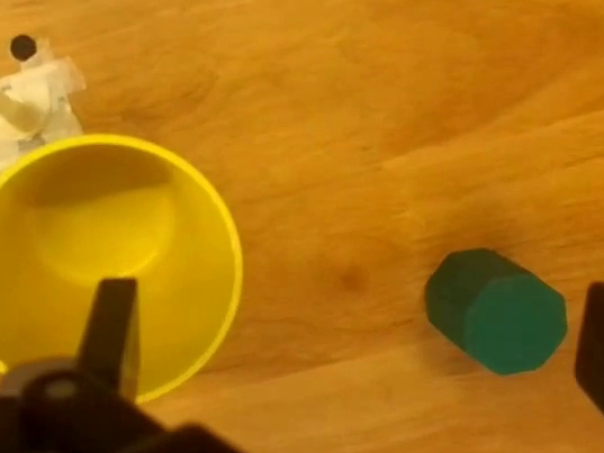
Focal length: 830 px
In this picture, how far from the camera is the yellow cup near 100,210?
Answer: Approximately 300 millimetres
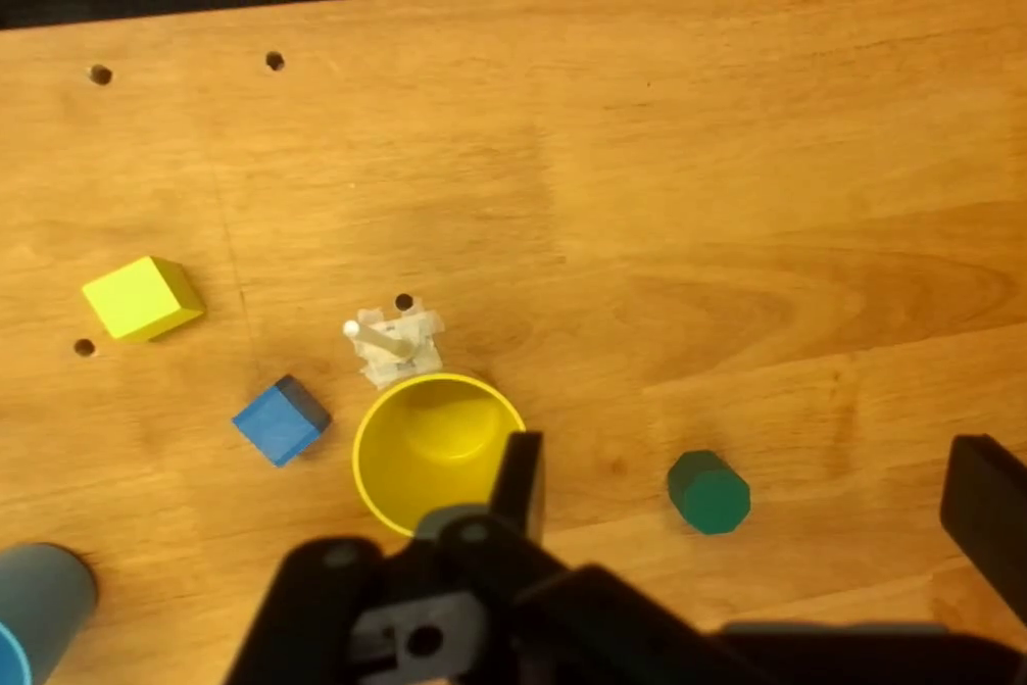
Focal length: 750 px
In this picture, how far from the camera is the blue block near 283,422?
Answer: Approximately 374 millimetres
